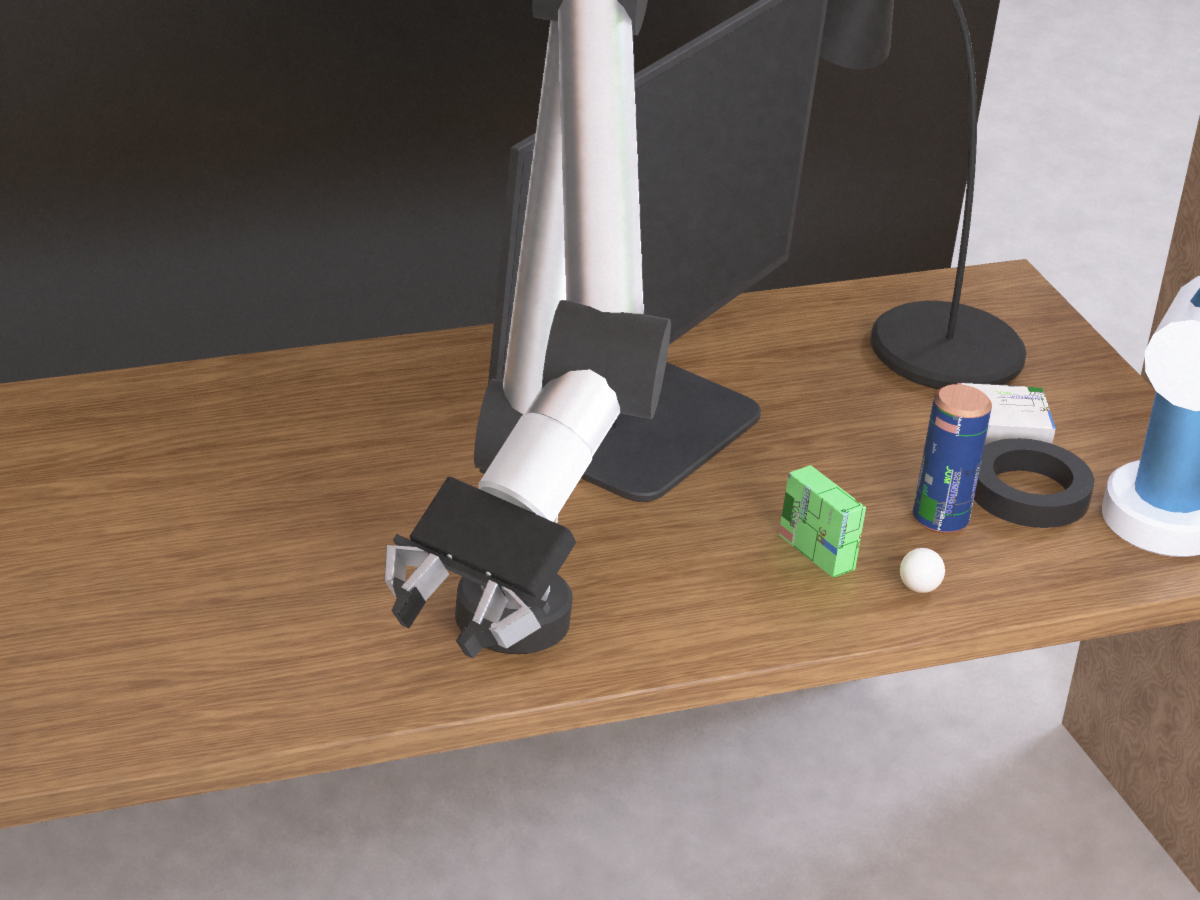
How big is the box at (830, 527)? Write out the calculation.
True size ≈ 8.5 cm
Edge pixels: (785, 493), (858, 549)
Size in pixels = √((858 − 785)² + (549 − 493)²) = 92 px
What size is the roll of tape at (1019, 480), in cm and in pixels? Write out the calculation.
True size ≈ 10.6 cm
Edge pixels: (979, 472), (1091, 495)
Size in pixels = √((1091 − 979)² + (495 − 472)²) = 114 px
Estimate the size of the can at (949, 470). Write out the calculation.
True size ≈ 14.1 cm
Edge pixels: (938, 532), (966, 385)
Size in pixels = √((966 − 938)² + (532 − 385)²) = 150 px
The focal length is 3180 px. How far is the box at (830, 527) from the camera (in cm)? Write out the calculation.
Depth = focal length × true size / size in pixels = 3180 × 8.5 / 92 = 293.8 cm
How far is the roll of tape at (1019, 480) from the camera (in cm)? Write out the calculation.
Depth = focal length × true size / size in pixels = 3180 × 10.6 / 114 = 295.7 cm
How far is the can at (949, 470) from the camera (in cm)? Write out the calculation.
Depth = focal length × true size / size in pixels = 3180 × 14.1 / 150 = 298.9 cm
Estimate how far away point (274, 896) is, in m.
3.43
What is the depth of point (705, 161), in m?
2.93
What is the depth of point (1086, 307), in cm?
469.4
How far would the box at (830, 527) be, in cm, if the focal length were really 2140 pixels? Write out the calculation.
Depth = focal length × true size / size in pixels = 2140 × 8.5 / 92 = 197.7 cm
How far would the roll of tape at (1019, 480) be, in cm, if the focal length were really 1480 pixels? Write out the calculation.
Depth = focal length × true size / size in pixels = 1480 × 10.6 / 114 = 137.6 cm
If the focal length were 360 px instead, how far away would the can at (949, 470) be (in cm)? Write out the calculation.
Depth = focal length × true size / size in pixels = 360 × 14.1 / 150 = 33.8 cm
